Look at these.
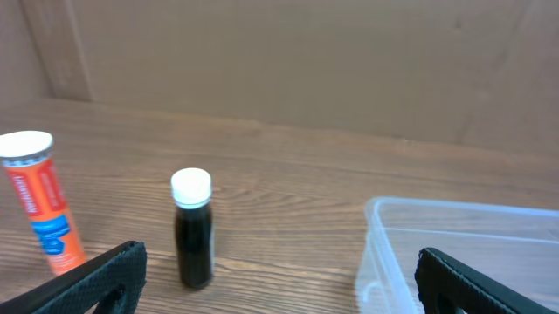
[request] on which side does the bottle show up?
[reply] left
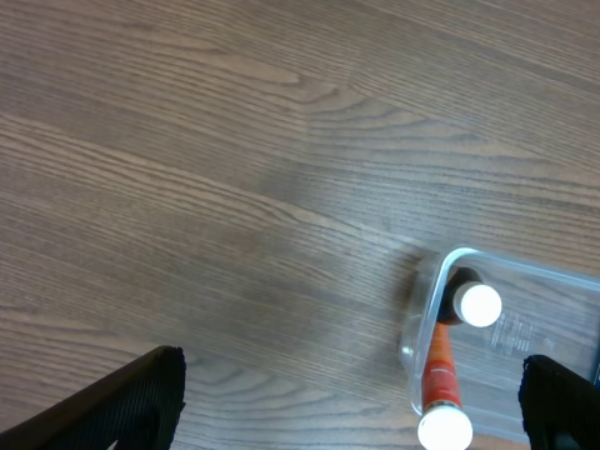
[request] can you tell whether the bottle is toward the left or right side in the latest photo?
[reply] right
